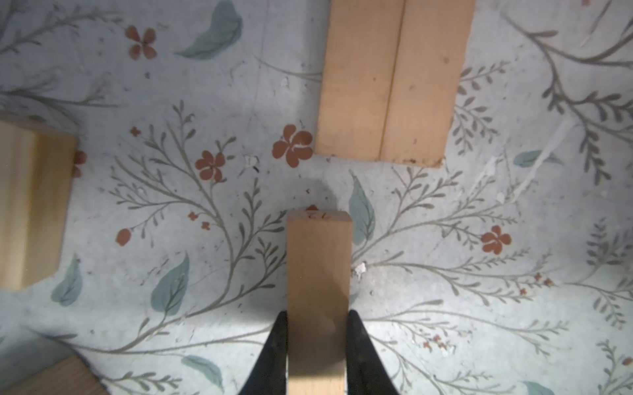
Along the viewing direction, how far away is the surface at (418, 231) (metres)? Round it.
~0.10 m
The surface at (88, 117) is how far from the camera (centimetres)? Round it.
~9 cm
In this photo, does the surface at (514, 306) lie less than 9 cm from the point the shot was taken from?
No
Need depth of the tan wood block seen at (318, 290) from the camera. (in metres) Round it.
~0.09 m
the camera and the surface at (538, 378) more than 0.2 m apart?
No
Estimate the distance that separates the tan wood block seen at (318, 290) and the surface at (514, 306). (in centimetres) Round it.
~11 cm
